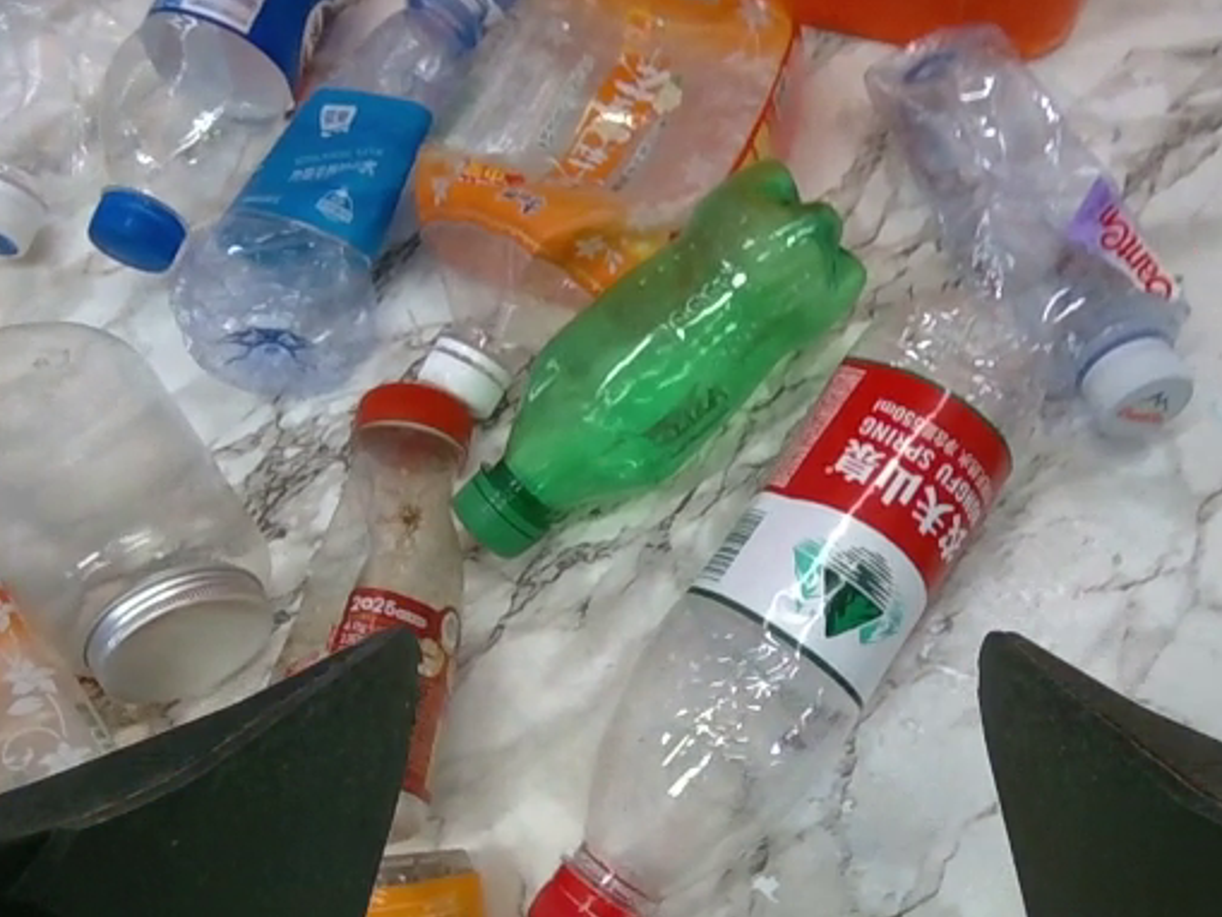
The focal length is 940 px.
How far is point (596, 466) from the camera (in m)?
0.31
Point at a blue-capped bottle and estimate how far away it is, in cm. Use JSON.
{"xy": [277, 284], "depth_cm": 34.6}
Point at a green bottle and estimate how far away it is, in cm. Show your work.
Pixel: (639, 380)
Opposite edges: (473, 536), (829, 207)
Apparent span = sqrt((829 - 473)**2 + (536 - 207)**2) = 485 px
True span ~ 15.9 cm
Depth = focal length * true span / apparent span = 940 * 15.9 / 485 = 30.8 cm
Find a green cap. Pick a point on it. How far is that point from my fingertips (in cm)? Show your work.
Where the fingertips would meet: at (697, 654), depth ~ 14.9 cm
Green cap: at (500, 512), depth ~ 31.3 cm
Forward = object depth - fingertip depth = 31.3 - 14.9 = 16.4 cm
Right of the fingertips ~ -7.3 cm
Down from the fingertips ~ -2.6 cm
Distance = sqrt(forward**2 + right**2 + down**2) = sqrt(16.4**2 + (-7.3)**2 + (-2.6)**2) = 18.1 cm
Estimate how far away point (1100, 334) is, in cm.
31.0
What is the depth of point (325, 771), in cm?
11.6
